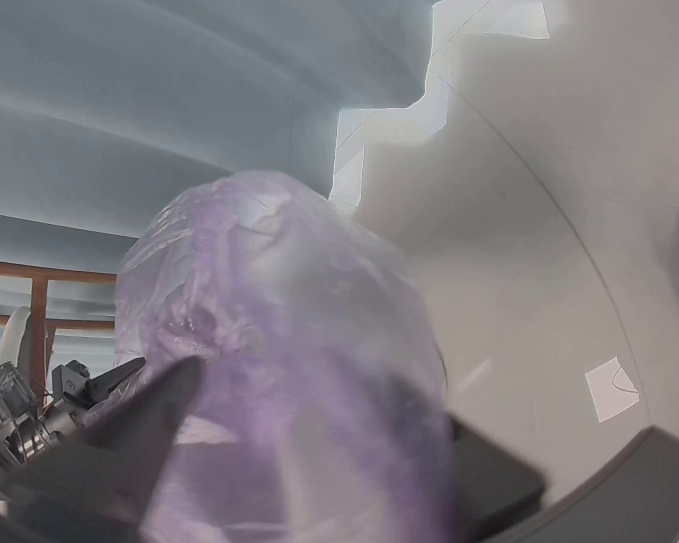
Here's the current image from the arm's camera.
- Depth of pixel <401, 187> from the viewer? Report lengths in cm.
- 32.9 centimetres
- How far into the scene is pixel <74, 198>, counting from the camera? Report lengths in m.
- 0.236 metres
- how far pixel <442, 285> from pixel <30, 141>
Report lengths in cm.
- 51.4 centimetres
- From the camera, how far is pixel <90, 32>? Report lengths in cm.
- 10.4 centimetres
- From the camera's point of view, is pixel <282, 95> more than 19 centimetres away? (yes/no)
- yes
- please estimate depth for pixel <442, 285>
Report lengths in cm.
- 29.9 centimetres
